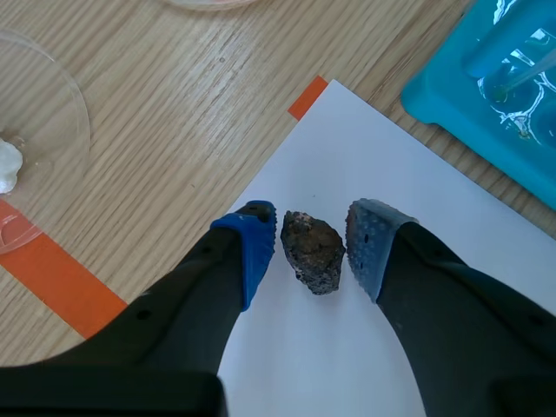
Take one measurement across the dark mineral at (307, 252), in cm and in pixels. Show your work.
Physical span ≈ 2.2 cm
Edge pixels: (284, 248), (341, 259)
Span in the image = √((341 - 284)² + (259 - 248)²) = 58 px
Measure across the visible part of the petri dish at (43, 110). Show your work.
Physical span ≈ 7.4 cm
Edge pixels: (45, 51), (45, 231)
Span in the image = 231 - 51 = 180 px
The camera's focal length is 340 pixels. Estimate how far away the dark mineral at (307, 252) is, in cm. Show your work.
Depth = focal length × physical span / span in the image = 340 × 2.2 / 58 = 12.9 cm
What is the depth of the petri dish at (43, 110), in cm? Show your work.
Depth = focal length × physical span / span in the image = 340 × 7.4 / 180 = 14.0 cm
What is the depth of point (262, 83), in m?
0.136
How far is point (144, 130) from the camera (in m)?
0.135
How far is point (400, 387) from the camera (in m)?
0.123
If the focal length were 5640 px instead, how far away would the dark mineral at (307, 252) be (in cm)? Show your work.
Depth = focal length × physical span / span in the image = 5640 × 2.2 / 58 = 213.9 cm
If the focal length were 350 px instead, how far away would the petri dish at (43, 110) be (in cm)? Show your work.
Depth = focal length × physical span / span in the image = 350 × 7.4 / 180 = 14.4 cm
